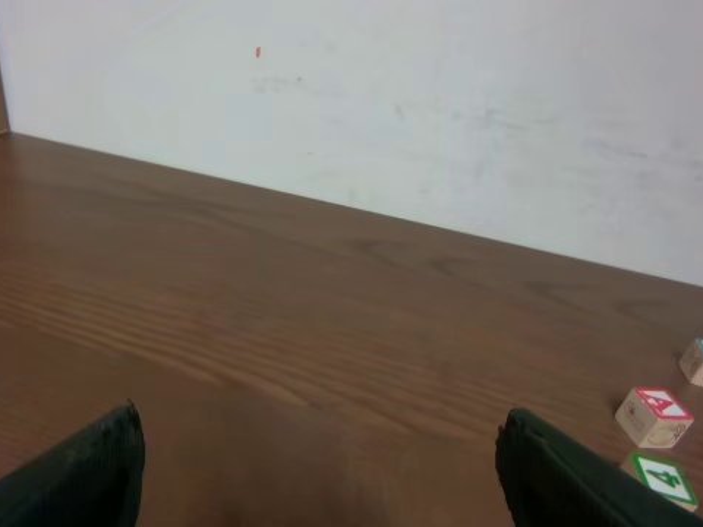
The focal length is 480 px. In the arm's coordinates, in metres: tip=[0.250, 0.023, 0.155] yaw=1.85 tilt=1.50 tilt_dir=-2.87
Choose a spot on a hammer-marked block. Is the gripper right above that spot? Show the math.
Hammer-marked block: pixel (652, 416)
Where the gripper would land: below the picture
Offset right in the picture: about 0.253 m
Offset up in the picture: about 0.164 m
Picture right, in the arm's axes = (cos(yaw), sin(yaw)) = (cos(1.85), sin(1.85)) = (-0.276, 0.961)
Picture up, in the arm's axes = (-sin(yaw), cos(yaw)) = (-0.961, -0.276)
Move = offset right * picture right + offset up * picture up = 0.253 * (-0.276, 0.961) + 0.164 * (-0.961, -0.276) = (-0.227, 0.198) m
Goal = tip + move = (0.250, 0.023) + (-0.227, 0.198) = (0.023, 0.221) m
Distance to move = sqrt((-0.227)^2 + 0.198^2) = 0.301 m
Lined up (within 0.02 m)? 0.301 >= 0.02, so no
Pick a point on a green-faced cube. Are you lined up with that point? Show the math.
Green-faced cube: pixel (659, 473)
Where the gripper would land: below the picture
Offset right in the picture: about 0.225 m
Offset up in the picture: about 0.114 m
Picture right, in the arm's axes = (cos(yaw), sin(yaw)) = (cos(1.85), sin(1.85)) = (-0.276, 0.961)
Picture up, in the arm's axes = (-sin(yaw), cos(yaw)) = (-0.961, -0.276)
Move = offset right * picture right + offset up * picture up = 0.225 * (-0.276, 0.961) + 0.114 * (-0.961, -0.276) = (-0.172, 0.185) m
Goal = tip + move = (0.250, 0.023) + (-0.172, 0.185) = (0.078, 0.208) m
Distance to move = sqrt((-0.172)^2 + 0.185^2) = 0.253 m
Lined up (within 0.02 m)? 0.253 >= 0.02, so no
